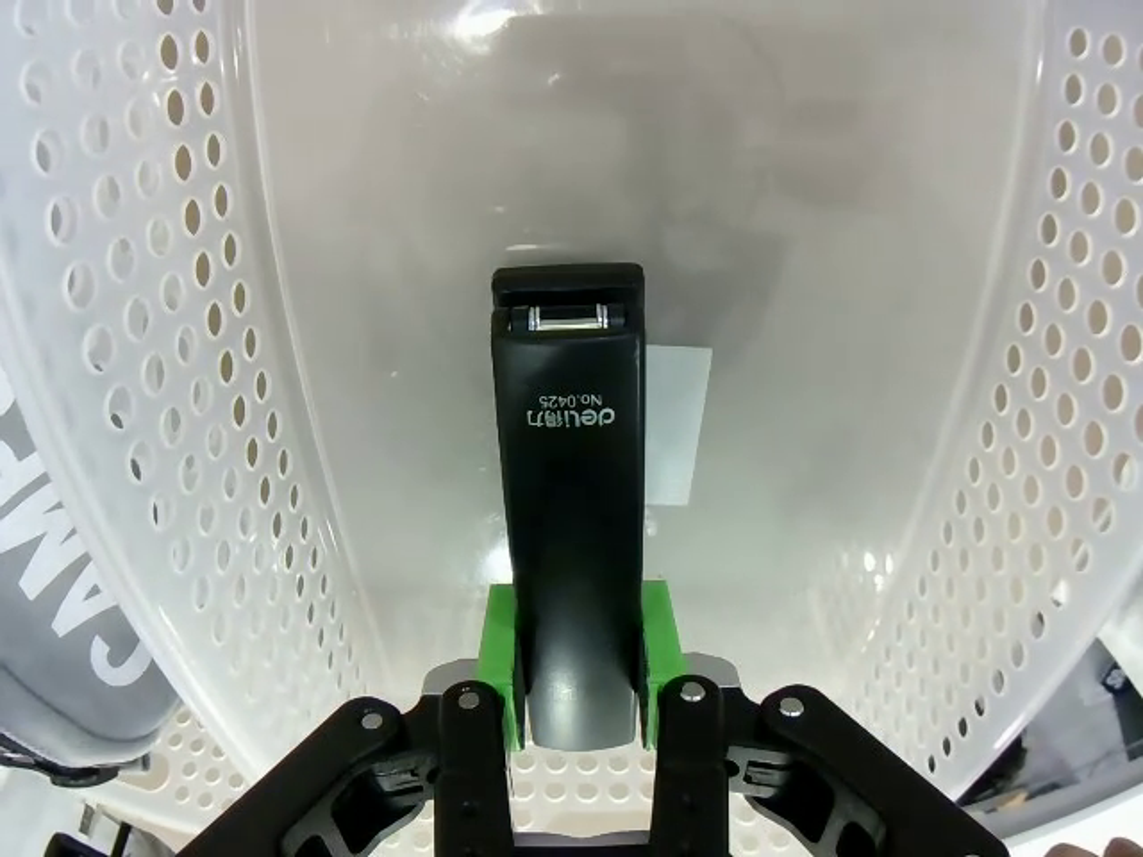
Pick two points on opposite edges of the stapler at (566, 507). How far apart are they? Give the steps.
Actual size ≈ 2.5 cm
Edges: (506, 509), (644, 505)
Apparent size = √((644 - 506)² + (509 - 505)²) = 138 px
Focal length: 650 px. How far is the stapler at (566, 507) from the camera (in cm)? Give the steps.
Distance from the camera = focal length · actual size / apparent size = 650 · 2.5 / 138 = 11.8 cm
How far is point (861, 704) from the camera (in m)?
0.217
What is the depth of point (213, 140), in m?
0.113
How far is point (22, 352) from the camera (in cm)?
7.9
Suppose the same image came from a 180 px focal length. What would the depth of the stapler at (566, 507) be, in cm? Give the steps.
Distance from the camera = focal length · actual size / apparent size = 180 · 2.5 / 138 = 3.3 cm
